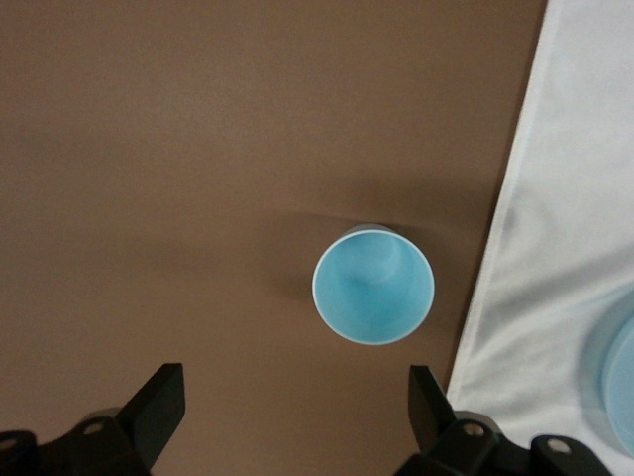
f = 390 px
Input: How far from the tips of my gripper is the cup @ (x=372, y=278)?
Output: 17.8 cm away.
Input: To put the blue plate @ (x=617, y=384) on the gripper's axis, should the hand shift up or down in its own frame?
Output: You'd move down.
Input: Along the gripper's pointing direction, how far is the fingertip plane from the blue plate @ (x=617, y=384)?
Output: About 15.7 cm.
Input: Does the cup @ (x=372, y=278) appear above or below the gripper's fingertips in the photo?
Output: The cup @ (x=372, y=278) appears above the gripper's fingertips in the photo.
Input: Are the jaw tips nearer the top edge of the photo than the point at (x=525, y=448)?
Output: Yes.
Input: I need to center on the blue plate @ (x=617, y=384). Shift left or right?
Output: Pretty sure it's right.
